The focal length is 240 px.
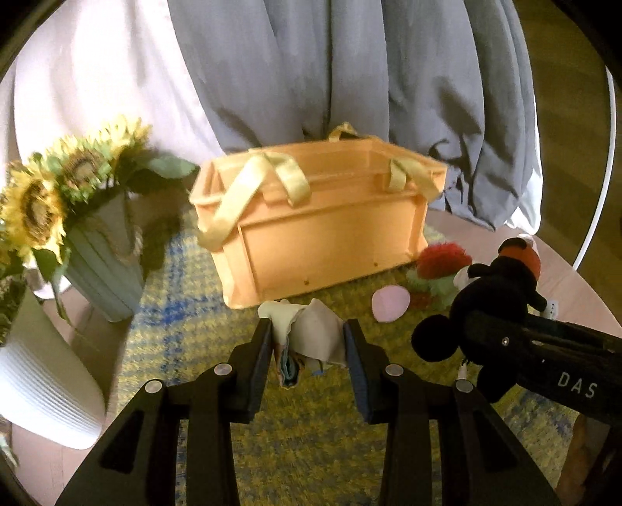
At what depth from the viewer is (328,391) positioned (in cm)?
19.0

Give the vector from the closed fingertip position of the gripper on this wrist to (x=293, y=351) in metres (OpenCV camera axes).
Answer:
(-0.007, 0.010, -0.012)

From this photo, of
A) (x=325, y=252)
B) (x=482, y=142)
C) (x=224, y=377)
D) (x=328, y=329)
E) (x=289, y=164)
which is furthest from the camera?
(x=482, y=142)

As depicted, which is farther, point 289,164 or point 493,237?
point 493,237

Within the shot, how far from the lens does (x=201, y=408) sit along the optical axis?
5.5 centimetres

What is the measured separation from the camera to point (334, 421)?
0.167m

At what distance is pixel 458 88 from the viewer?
11.11 inches

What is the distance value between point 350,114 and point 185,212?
1.129ft

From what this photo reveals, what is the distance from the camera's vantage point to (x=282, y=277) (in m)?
0.274

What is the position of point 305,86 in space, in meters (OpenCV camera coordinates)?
(-0.004, -0.286, 0.307)

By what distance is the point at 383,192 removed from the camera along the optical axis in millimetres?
234

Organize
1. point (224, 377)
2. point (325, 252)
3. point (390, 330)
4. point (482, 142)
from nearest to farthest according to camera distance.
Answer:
point (224, 377) → point (390, 330) → point (325, 252) → point (482, 142)

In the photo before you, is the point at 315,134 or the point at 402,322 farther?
the point at 315,134

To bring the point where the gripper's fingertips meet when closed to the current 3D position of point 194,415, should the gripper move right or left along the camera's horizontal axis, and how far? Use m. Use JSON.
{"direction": "left", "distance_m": 0.032}

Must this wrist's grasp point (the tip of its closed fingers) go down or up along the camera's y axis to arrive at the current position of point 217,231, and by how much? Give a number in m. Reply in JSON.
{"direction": "up", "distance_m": 0.063}

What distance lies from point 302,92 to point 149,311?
0.399 meters

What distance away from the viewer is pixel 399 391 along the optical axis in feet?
0.210

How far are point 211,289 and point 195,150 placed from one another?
244 mm

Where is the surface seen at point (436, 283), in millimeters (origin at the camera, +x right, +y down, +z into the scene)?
(146, 22, 243)

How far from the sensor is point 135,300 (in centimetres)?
27.0

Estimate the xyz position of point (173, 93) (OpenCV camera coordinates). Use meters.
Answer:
(-0.229, -0.289, 0.278)

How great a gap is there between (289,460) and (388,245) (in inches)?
10.47

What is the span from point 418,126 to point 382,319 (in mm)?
411

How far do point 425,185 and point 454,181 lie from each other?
30.8 centimetres

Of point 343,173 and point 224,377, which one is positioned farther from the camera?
point 343,173

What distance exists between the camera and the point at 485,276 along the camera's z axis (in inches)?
5.66

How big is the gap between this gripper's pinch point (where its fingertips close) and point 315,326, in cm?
1.1
